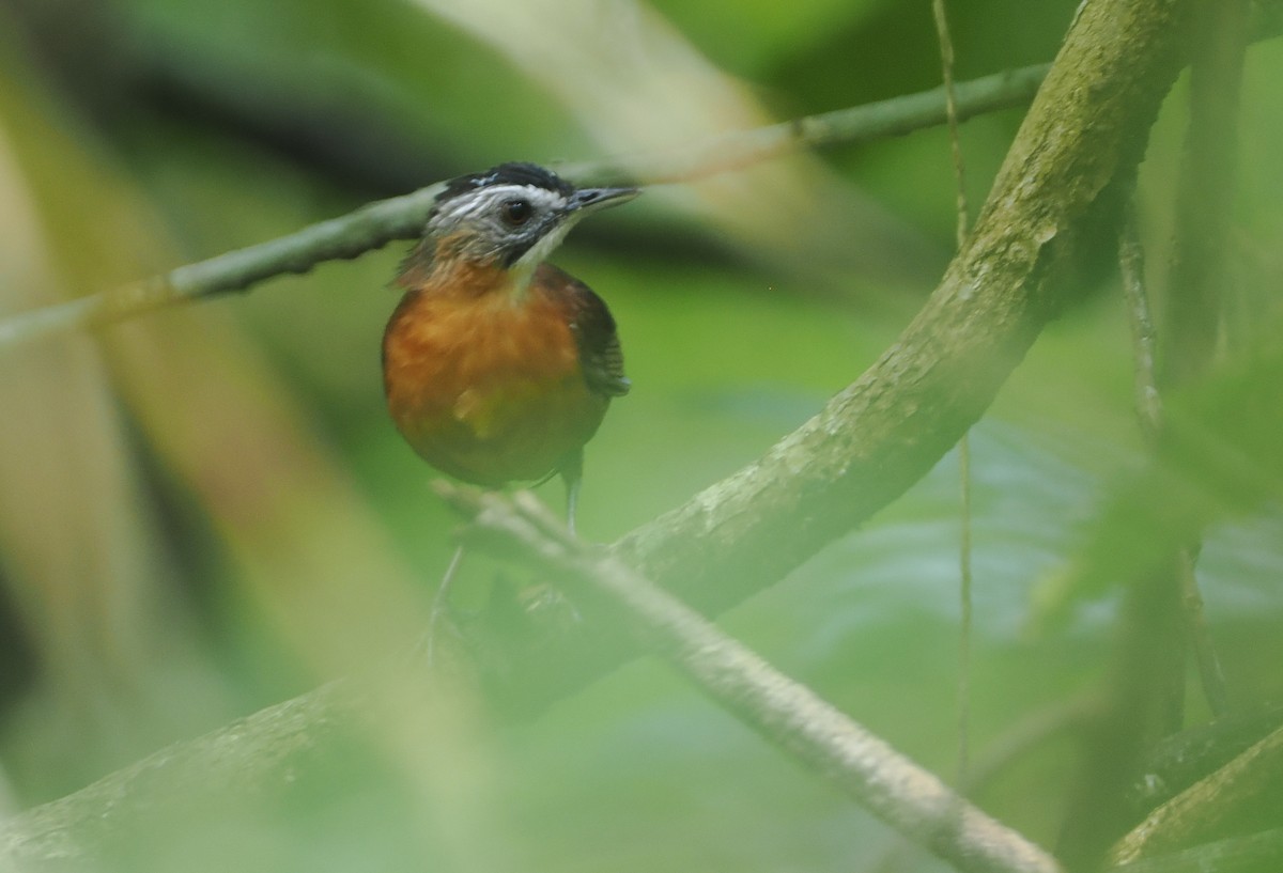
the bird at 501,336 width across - 0.05 m
